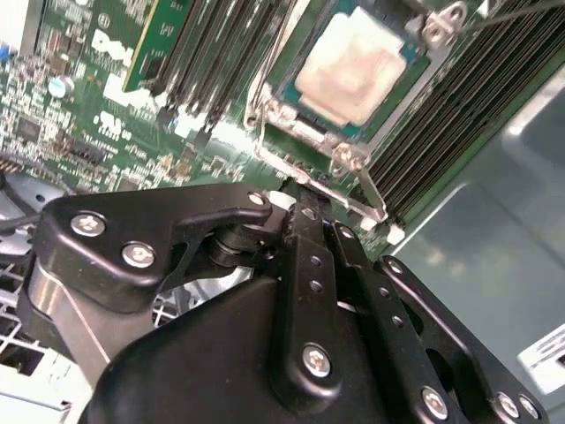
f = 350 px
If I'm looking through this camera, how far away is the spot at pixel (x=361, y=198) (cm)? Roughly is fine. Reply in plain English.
Roughly 21 cm.
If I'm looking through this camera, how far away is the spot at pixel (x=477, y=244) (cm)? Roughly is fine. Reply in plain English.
Roughly 17 cm.
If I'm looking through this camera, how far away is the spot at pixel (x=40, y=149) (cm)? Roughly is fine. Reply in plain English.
Roughly 19 cm.
